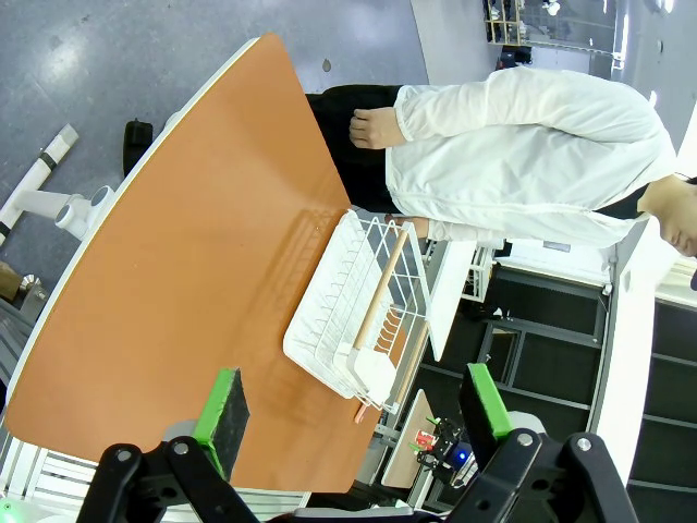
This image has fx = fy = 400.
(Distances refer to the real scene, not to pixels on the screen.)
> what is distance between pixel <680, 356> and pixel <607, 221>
~3.48m
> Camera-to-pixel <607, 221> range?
~0.69m
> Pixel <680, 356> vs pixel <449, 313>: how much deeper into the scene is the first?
~0.80m
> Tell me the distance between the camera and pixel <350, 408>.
~1.00m
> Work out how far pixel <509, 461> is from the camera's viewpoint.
~0.08m
